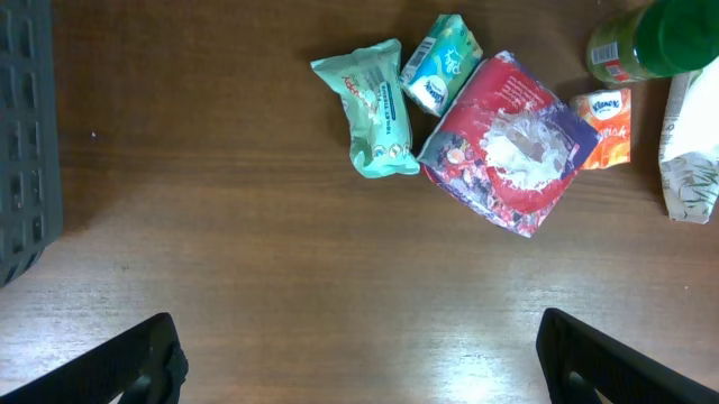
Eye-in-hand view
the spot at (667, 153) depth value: 385 mm
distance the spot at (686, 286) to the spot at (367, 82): 470 mm
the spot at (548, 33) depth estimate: 369 mm
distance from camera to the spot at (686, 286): 448 mm
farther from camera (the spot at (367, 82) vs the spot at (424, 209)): The spot at (424, 209)
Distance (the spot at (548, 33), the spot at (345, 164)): 248 mm
